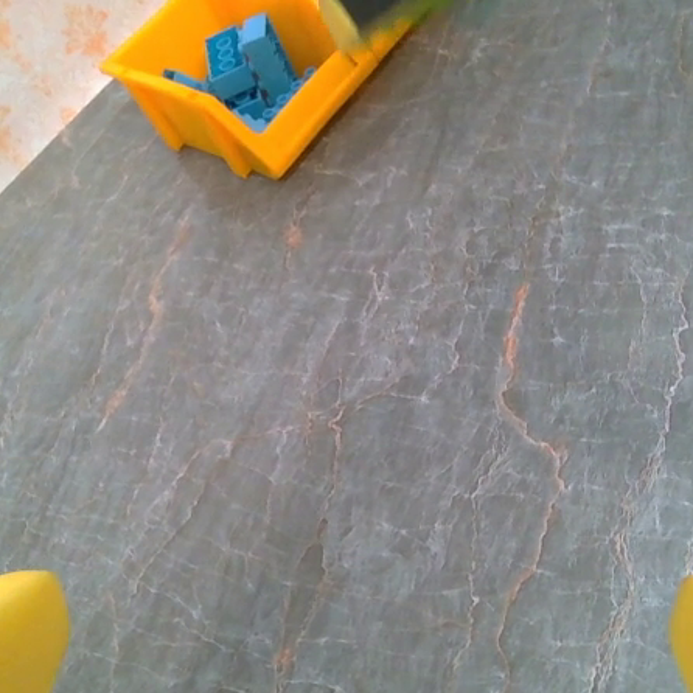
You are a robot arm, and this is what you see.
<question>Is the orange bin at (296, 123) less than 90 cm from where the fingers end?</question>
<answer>yes</answer>
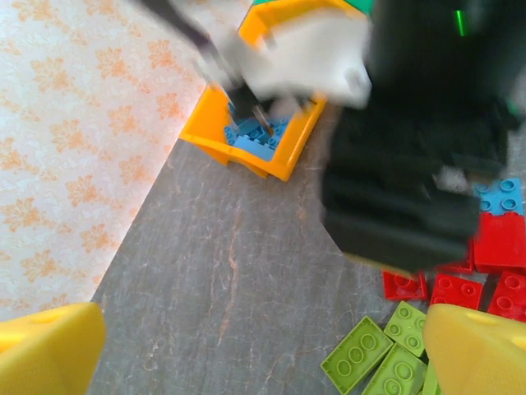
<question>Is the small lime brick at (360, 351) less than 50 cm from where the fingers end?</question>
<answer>yes</answer>
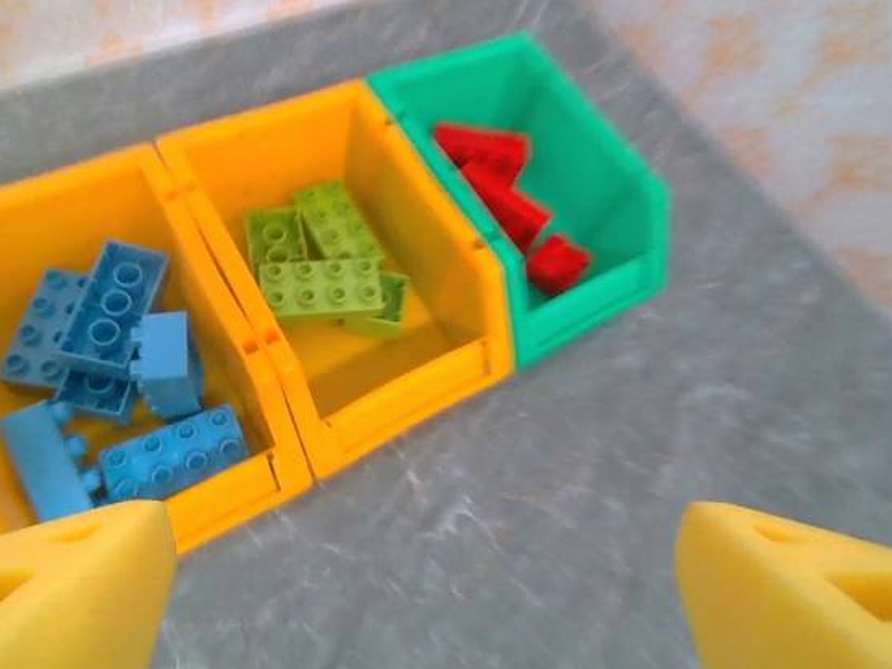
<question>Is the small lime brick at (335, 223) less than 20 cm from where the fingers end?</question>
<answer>no</answer>
